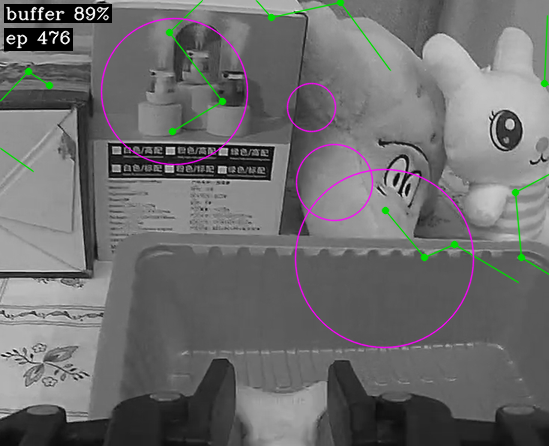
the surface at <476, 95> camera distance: 15 inches.
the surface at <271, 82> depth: 14 inches.
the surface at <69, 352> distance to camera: 12 inches.
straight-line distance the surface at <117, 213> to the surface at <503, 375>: 11 inches.
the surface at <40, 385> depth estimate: 11 inches.
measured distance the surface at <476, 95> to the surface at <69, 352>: 13 inches.
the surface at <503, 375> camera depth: 13 inches.
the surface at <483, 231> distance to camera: 16 inches.
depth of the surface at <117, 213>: 15 inches.
